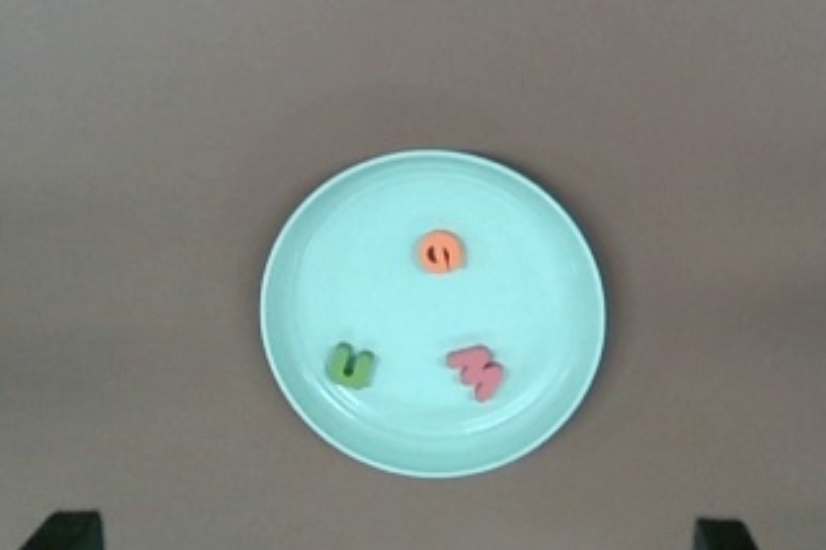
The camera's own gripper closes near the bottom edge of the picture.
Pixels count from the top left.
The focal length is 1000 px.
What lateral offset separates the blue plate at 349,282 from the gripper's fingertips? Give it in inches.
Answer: 2.3 in left
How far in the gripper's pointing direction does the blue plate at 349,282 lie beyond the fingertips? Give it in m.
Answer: About 0.425 m
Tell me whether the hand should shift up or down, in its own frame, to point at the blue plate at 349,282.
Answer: Down
